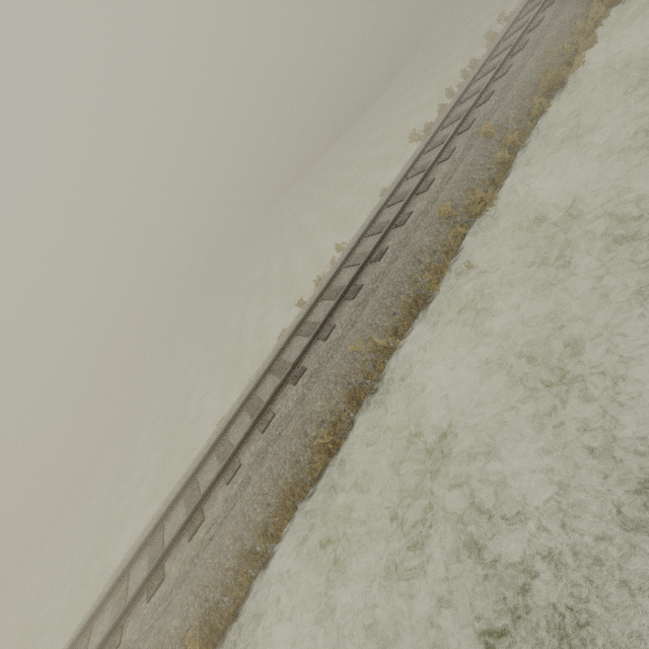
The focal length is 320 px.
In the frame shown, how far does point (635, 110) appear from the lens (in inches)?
283

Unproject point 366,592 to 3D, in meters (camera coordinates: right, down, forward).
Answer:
(0.67, 4.26, 5.15)

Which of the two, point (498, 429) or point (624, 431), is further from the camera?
point (498, 429)

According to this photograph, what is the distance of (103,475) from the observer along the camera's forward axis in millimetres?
25203

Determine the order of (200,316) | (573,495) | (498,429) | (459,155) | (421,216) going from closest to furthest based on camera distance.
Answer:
(573,495)
(498,429)
(421,216)
(459,155)
(200,316)

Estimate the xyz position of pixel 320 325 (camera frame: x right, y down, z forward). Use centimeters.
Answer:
(-10, 1, 911)

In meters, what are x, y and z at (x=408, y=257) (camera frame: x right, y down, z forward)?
(2.21, -1.78, 8.58)

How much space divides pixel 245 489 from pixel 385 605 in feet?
12.3

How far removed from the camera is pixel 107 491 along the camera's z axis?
21.7 metres

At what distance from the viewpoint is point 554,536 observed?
12.9 ft

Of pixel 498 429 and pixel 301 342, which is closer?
pixel 498 429

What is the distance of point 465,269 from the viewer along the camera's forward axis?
7715 mm

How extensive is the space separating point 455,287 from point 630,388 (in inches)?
162

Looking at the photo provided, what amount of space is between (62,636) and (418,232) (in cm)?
2008

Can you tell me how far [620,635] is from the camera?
10.3 feet

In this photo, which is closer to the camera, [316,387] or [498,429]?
[498,429]

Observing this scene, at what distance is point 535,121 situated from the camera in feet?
30.1

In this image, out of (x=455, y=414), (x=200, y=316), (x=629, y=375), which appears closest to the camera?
(x=629, y=375)

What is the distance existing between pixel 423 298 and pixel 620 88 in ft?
23.4

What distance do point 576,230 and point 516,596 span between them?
20.8 ft
